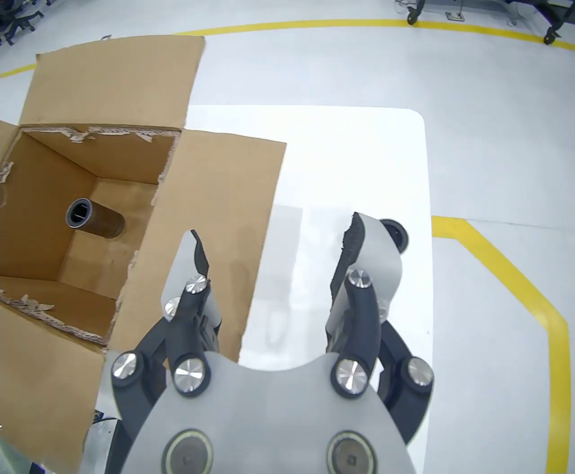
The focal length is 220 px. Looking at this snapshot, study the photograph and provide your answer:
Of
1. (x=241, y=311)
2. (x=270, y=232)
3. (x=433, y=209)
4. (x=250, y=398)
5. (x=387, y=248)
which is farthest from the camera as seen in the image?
(x=433, y=209)

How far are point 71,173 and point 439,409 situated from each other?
49.64 inches

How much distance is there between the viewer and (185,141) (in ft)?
0.77

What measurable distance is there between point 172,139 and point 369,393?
0.29 m

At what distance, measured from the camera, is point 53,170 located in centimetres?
35.1

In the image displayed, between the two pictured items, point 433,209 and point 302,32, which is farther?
point 302,32

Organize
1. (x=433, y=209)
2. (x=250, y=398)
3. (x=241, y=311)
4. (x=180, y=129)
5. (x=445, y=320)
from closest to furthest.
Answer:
(x=250, y=398) < (x=241, y=311) < (x=180, y=129) < (x=445, y=320) < (x=433, y=209)

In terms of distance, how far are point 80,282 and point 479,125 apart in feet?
5.63

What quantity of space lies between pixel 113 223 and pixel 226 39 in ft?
5.93

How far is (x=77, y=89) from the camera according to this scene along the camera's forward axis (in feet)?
0.89

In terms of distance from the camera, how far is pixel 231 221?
0.20 metres

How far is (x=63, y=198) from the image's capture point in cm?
37.5

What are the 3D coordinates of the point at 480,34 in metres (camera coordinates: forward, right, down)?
(1.226, 1.369, -1.319)

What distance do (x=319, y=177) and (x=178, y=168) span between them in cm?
23.3

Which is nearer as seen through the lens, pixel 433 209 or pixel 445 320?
pixel 445 320

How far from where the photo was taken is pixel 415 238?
0.32 metres

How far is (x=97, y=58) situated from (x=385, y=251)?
0.42 meters

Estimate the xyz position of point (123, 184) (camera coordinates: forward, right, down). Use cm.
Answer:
(41.9, -31.3, -8.9)

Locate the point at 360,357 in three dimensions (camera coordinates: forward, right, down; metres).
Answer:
(0.063, 0.025, 0.039)

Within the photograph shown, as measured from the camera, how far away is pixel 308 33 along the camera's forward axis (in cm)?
140.6

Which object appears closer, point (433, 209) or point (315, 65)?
point (433, 209)

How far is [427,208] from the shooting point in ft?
1.08

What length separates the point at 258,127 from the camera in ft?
1.39
